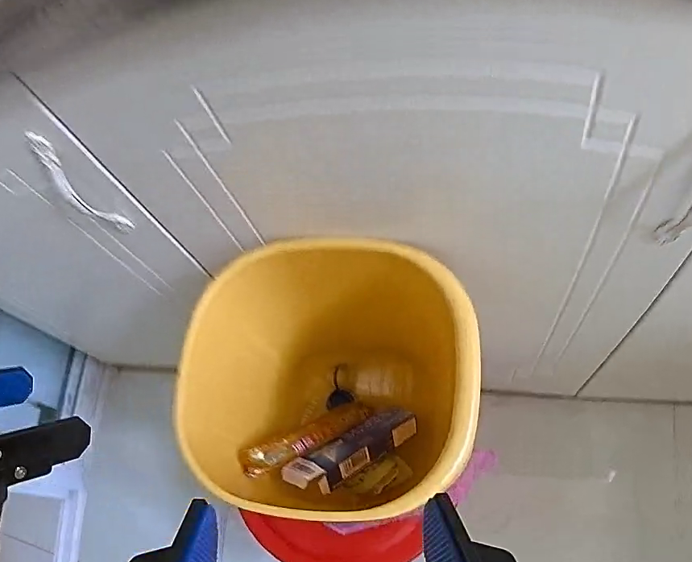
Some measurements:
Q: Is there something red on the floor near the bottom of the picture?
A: Yes, something red is partly visible there.
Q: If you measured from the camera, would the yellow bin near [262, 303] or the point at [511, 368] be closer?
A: the yellow bin near [262, 303]
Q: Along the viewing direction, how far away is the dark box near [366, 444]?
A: about 0.468 m
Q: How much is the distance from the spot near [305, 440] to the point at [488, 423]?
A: about 0.419 m
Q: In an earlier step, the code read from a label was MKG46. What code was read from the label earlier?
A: The code read from the label was MKG46.
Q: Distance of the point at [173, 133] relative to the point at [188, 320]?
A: about 0.372 m
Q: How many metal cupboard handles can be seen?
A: Two handles
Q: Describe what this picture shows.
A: A yellow bin with some packaging inside stands in front of pale cupboards on a shiny floor.
